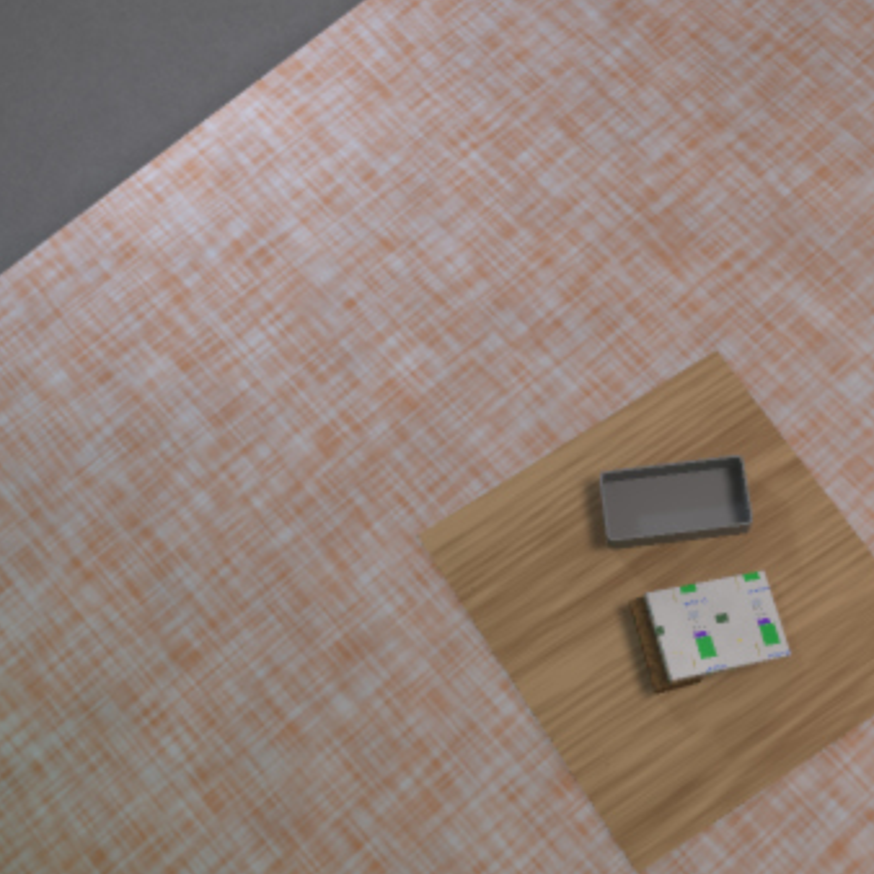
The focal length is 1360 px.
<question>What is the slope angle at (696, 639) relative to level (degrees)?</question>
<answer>14</answer>
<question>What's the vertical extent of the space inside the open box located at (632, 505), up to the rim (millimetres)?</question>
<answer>20</answer>
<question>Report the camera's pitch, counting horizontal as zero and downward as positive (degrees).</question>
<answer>66</answer>
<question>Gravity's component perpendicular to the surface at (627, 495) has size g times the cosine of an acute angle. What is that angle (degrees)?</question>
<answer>2</answer>
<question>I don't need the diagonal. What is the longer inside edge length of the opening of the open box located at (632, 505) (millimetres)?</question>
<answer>104</answer>
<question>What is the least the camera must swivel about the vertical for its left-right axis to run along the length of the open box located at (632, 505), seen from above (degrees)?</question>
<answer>5</answer>
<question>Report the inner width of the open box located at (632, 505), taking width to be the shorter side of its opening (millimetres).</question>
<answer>52</answer>
